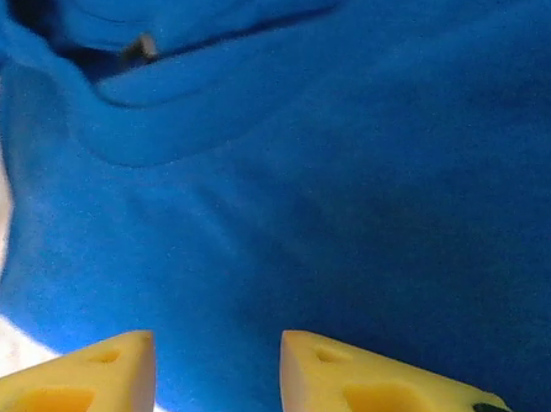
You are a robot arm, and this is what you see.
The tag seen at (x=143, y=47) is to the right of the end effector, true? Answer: no
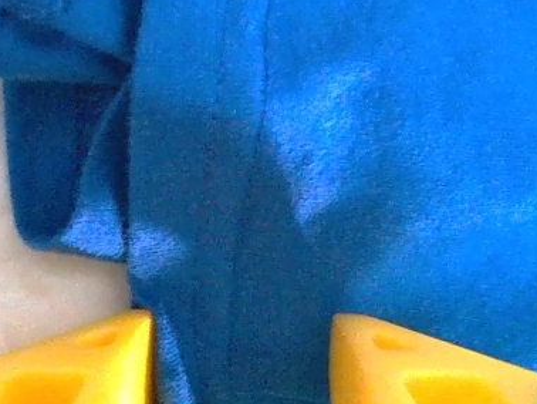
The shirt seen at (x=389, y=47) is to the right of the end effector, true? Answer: yes
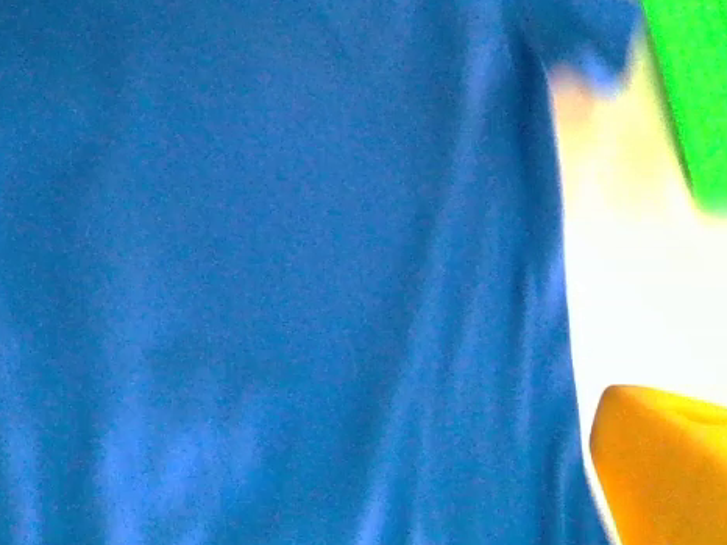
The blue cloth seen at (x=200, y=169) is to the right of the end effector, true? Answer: no
